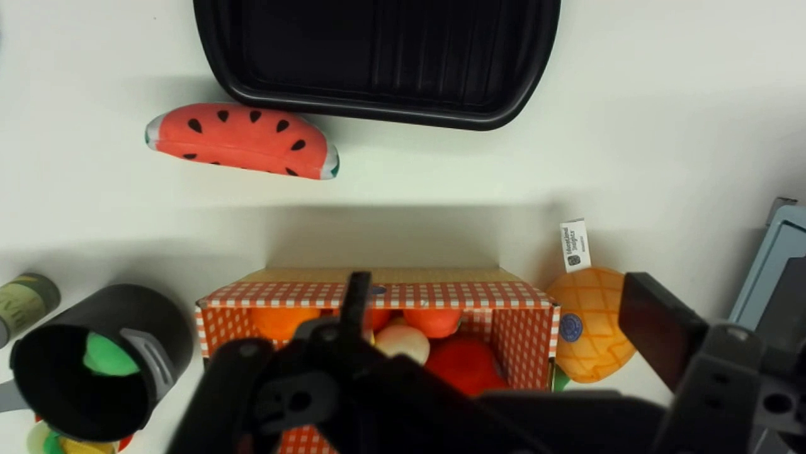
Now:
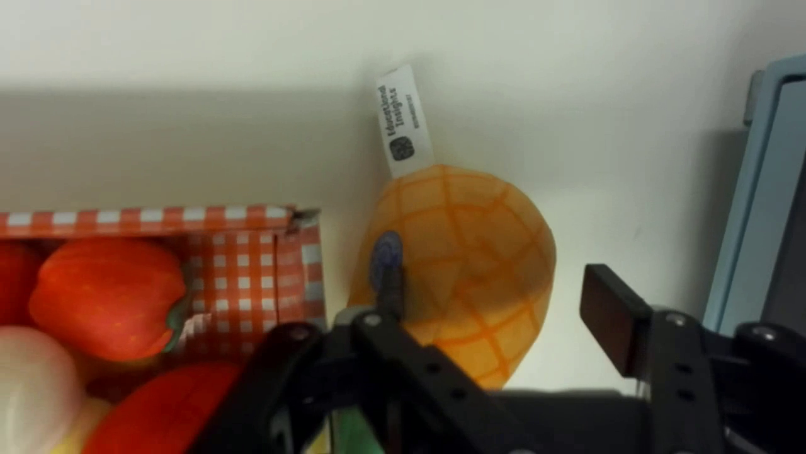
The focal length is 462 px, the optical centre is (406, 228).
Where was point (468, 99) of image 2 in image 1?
[599, 210]
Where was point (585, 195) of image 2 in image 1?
[660, 259]
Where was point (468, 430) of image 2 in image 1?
on the gripper
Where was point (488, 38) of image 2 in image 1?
[614, 179]
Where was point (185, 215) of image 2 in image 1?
[505, 305]
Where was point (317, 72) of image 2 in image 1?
[519, 198]
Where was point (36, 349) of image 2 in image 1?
[420, 341]
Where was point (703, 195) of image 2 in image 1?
[731, 260]
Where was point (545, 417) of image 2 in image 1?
on the gripper
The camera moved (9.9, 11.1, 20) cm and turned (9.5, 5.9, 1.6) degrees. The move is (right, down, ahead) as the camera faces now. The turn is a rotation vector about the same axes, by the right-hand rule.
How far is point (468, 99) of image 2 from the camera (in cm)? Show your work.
In image 1: (599, 210)
Lens distortion: small
With the camera's turn undone = (599, 210) rotated by (-9.5, -5.9, -1.6) degrees = (547, 282)
Disparity in y = 282 - 99 = 183 px
Pixels from centre = 282 - 228 = 54 px
Depth = (focal length × move down - pixels from centre × move ahead) / disparity = (462 × 11.1 - 54 × 20) / 183 = (5128.2 - 1080) / 183 = 4048.2 / 183 = 22.1 cm
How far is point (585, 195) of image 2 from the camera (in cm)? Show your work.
In image 1: (660, 259)
Lens distortion: small
With the camera's turn undone = (660, 259) rotated by (-9.5, -5.9, -1.6) degrees = (608, 328)
Disparity in y = 328 - 195 = 133 px
Pixels from centre = 328 - 228 = 100 px
Depth = (focal length × move down - pixels from centre × move ahead) / disparity = (462 × 11.1 - 100 × 20) / 133 = (5128.2 - 2000) / 133 = 3128.2 / 133 = 23.5 cm
